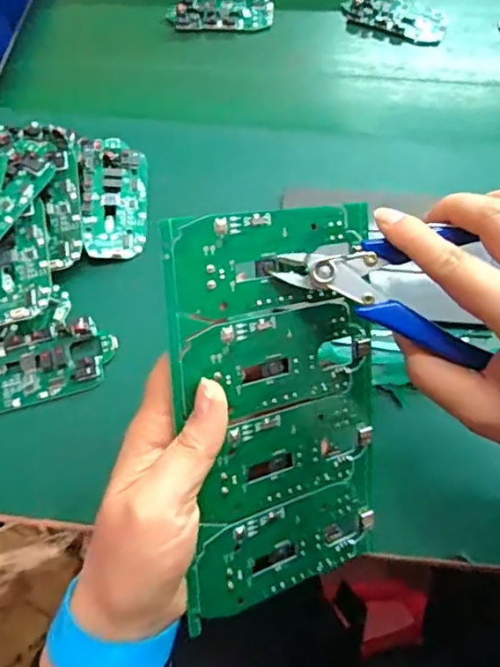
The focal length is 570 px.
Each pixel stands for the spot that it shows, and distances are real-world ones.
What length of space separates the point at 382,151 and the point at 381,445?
0.806 ft

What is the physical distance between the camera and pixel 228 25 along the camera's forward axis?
48.8 cm

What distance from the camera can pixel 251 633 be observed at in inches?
20.25

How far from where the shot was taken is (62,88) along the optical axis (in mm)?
476

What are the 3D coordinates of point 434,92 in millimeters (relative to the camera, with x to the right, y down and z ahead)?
(159, -207, 457)

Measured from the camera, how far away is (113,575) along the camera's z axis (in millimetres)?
243

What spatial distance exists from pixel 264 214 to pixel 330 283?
43mm

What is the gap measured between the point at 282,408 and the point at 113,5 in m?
0.416

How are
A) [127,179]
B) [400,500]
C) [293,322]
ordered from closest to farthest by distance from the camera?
[293,322]
[400,500]
[127,179]

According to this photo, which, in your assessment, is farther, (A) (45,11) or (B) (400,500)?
(A) (45,11)

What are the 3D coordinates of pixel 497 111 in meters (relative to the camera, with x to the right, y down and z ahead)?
(0.207, -0.185, 0.444)

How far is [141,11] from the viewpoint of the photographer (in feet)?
1.617

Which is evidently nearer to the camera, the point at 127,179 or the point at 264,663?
the point at 127,179

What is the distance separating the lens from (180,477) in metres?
0.240

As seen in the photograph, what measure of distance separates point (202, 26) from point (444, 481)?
42.3cm

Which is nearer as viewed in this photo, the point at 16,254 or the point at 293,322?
the point at 293,322

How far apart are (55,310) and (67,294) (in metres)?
0.014

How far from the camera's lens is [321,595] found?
0.555m

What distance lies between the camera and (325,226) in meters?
0.269

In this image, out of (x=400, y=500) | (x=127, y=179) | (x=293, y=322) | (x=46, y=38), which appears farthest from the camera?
(x=46, y=38)

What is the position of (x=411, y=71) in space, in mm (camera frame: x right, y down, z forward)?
(141, -228, 464)

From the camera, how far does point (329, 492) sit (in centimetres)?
30.7

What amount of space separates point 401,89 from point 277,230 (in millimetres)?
289
